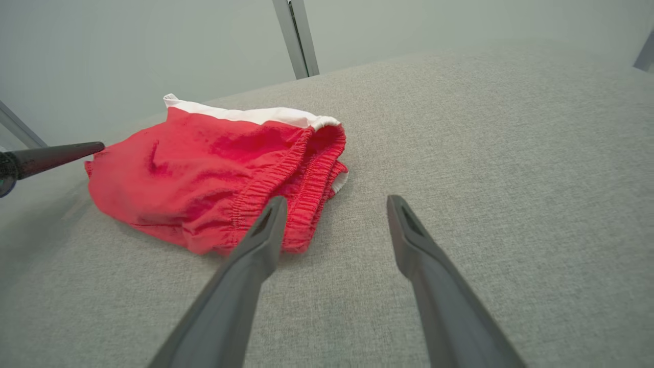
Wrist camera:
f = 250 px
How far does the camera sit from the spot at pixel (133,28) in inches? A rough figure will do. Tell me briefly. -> Its depth is about 25 in.
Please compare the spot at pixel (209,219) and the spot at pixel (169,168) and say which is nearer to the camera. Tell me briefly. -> Going with the spot at pixel (209,219).
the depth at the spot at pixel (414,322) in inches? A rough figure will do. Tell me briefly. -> Roughly 5 in.
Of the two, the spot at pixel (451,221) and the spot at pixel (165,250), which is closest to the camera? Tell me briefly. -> The closer one is the spot at pixel (451,221).
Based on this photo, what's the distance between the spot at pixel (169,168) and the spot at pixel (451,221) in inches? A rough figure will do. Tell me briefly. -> They're about 9 in apart.
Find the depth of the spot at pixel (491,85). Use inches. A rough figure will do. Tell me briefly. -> Around 11 in.
